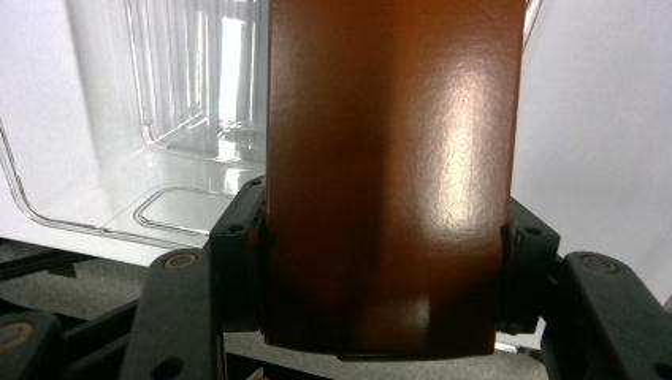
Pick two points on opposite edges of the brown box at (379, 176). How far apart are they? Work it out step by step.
True size: about 5.4 cm
Opposite edges: (267, 174), (510, 180)
Size in the image = sqrt((510 - 267)^2 + (180 - 174)^2) = 243 px
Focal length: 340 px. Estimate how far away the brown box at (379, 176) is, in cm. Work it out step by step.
Depth = focal length * true size / size in the image = 340 * 5.4 / 243 = 7.6 cm
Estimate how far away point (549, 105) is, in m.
0.162
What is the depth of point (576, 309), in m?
0.063
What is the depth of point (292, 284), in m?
0.080
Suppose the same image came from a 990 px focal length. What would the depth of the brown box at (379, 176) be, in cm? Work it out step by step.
Depth = focal length * true size / size in the image = 990 * 5.4 / 243 = 22.0 cm
